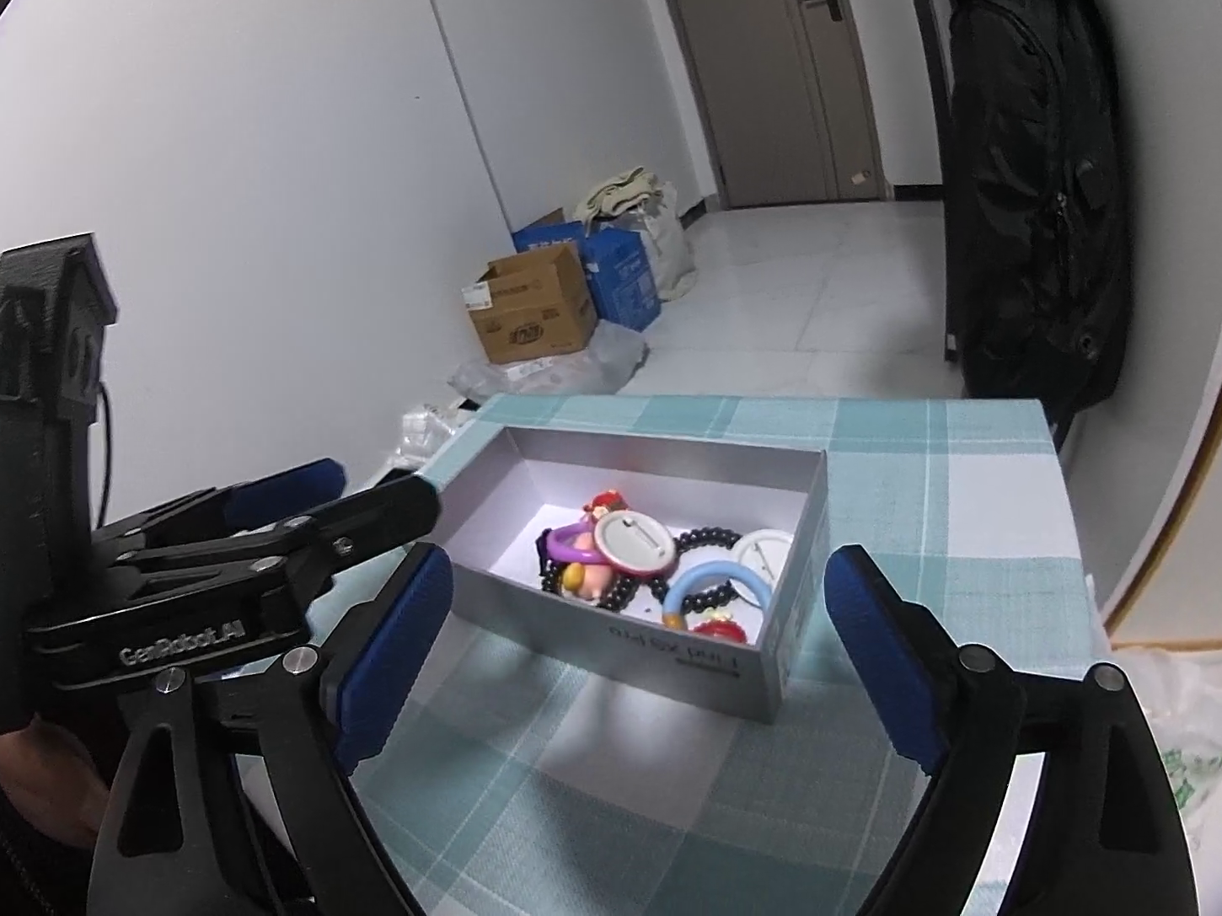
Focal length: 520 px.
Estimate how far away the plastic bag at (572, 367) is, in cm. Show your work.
Actual size ≈ 46.1 cm
Edges: (471, 399), (646, 345)
Size in the image = √((646 − 471)² + (399 − 345)²) = 183 px
Depth = focal length × actual size ÷ size in the image = 520 × 46.1 ÷ 183 = 131.0 cm
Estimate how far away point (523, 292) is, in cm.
116.7
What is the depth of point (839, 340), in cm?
121.4
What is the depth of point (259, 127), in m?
0.725
